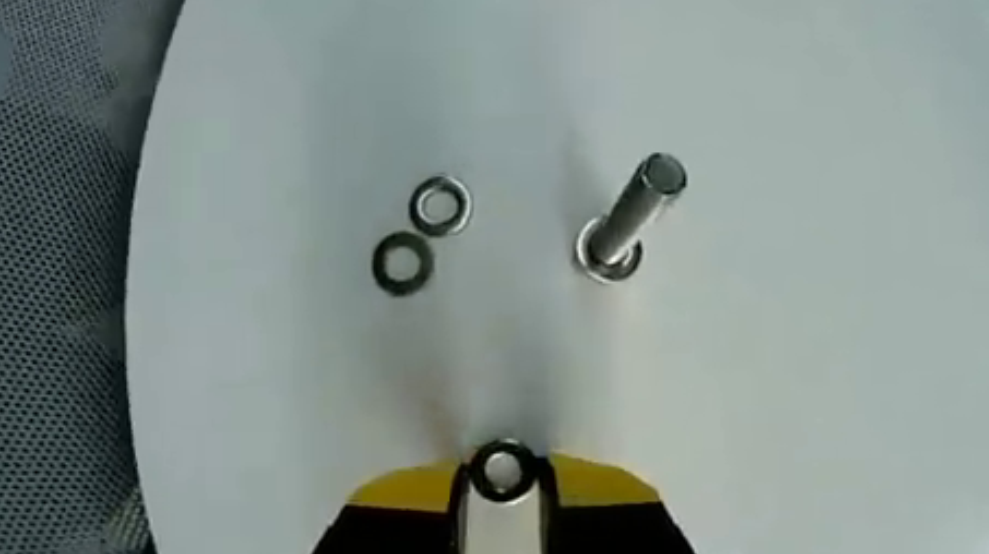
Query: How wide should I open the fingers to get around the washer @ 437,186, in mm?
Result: 19
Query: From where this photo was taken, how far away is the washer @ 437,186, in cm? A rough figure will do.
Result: 14
